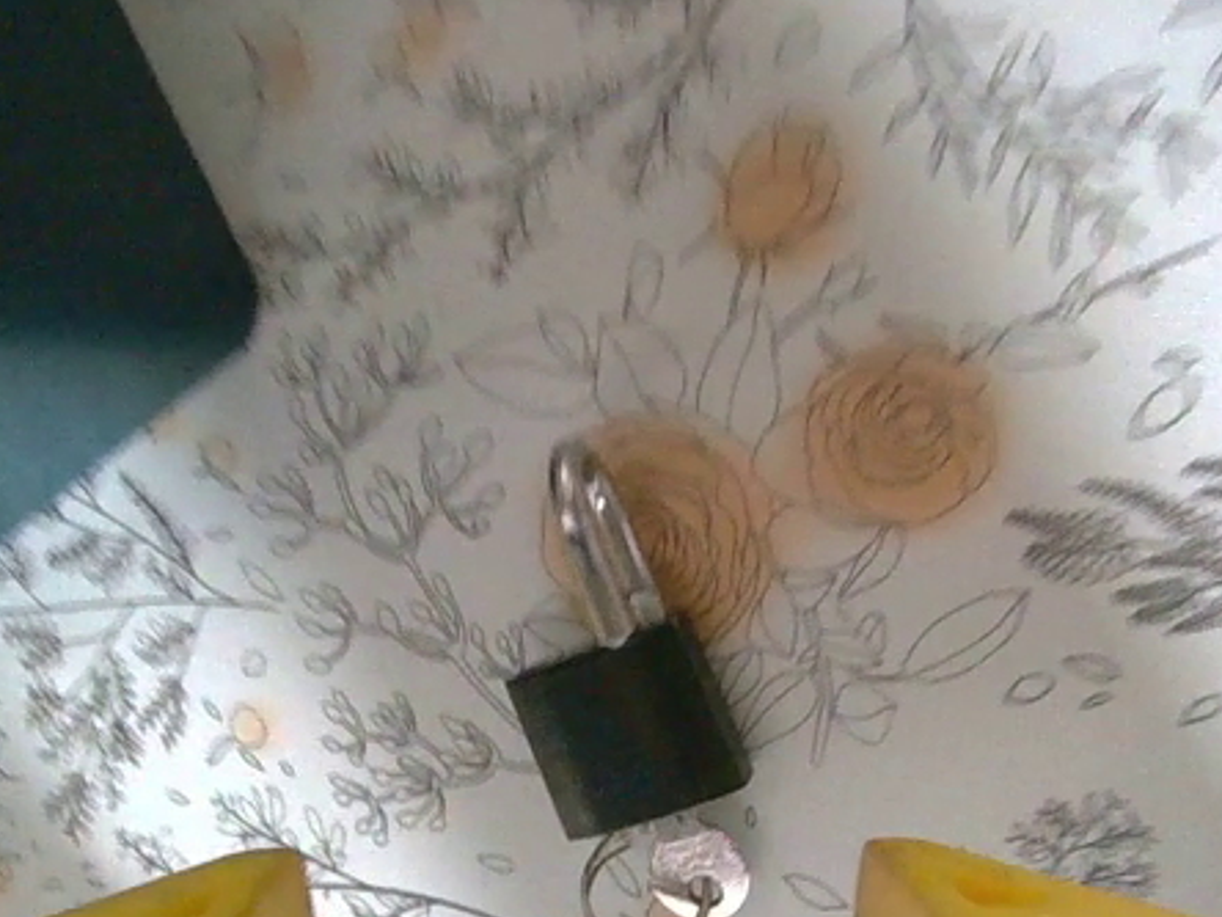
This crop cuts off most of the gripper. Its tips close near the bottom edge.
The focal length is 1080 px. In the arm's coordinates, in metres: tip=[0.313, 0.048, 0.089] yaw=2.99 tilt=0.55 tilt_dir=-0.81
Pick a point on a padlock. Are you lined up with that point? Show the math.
Padlock: pixel (628, 722)
Where the gripper would land: (807, 667)
Gap right in the image ~ -0.024 m
Gap up in the image ~ -0.008 m
Image right, in the arm's axes = (cos(yaw), sin(yaw)) = (cos(2.99), sin(2.99)) = (-0.989, 0.151)
Image up, in the arm's axes = (-sin(yaw), cos(yaw)) = (-0.151, -0.989)
Move = gap right * image right + gap up * image up = -0.024 * (-0.989, 0.151) + (-0.008) * (-0.151, -0.989) = (0.025, 0.004) m
Goal = tip + move = (0.313, 0.048) + (0.025, 0.004) = (0.338, 0.052) m
Distance to move = sqrt(0.025**2 + 0.004**2) = 0.025 m
Lined up (within 0.02 m)? 0.025 >= 0.02, so no
